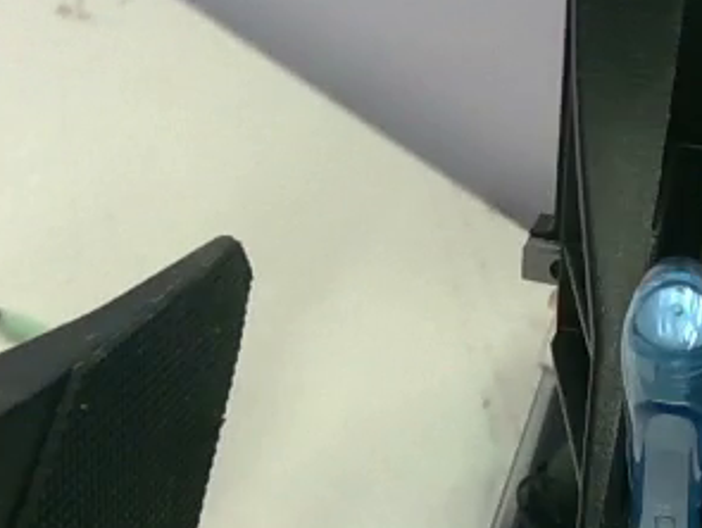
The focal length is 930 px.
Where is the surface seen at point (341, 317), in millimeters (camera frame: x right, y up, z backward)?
(-4, -34, -634)

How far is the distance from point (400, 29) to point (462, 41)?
5.6 cm

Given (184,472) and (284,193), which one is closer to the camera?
(184,472)

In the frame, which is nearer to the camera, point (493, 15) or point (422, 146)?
point (493, 15)

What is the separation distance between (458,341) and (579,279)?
0.496 meters

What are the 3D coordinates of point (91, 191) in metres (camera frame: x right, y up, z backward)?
(-0.160, 0.047, -0.617)

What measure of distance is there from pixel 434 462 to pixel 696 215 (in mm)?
430

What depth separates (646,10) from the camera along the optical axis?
0.151 meters

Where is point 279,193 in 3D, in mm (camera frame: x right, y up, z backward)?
(-50, 52, -690)

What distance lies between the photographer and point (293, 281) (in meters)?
0.637

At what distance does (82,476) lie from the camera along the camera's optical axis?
102mm

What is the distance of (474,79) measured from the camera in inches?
30.88

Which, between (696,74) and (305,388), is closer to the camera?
(696,74)

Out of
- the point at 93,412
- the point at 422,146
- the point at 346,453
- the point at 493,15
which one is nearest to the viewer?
the point at 93,412

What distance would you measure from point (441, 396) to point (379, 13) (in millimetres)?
344

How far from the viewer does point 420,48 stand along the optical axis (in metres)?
0.789

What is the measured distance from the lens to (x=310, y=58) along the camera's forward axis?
0.835 metres

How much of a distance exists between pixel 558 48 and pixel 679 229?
1.954 ft

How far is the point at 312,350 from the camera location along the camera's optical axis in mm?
605

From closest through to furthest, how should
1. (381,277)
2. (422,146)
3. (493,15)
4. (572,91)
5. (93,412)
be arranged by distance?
(93,412), (572,91), (381,277), (493,15), (422,146)

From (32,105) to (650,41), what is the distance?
559mm

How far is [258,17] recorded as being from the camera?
83.3cm

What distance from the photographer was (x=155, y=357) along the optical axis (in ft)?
0.391
